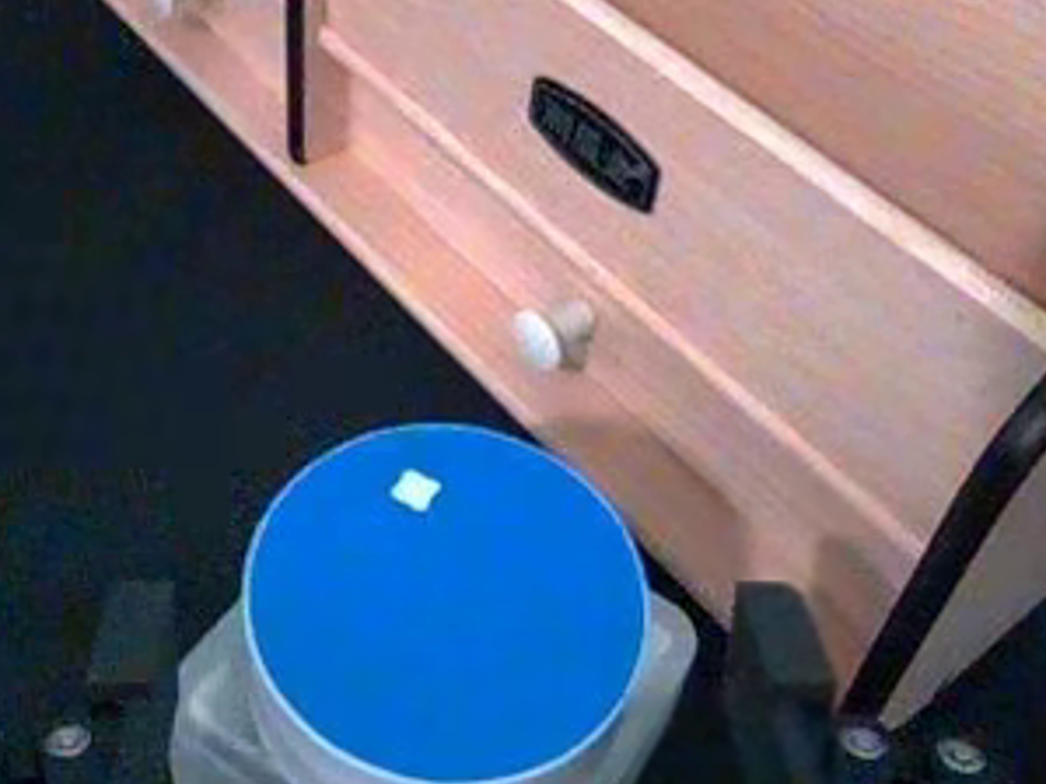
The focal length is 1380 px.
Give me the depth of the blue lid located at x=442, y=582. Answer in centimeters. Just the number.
18.0
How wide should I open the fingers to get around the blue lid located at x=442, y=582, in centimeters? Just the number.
5.1
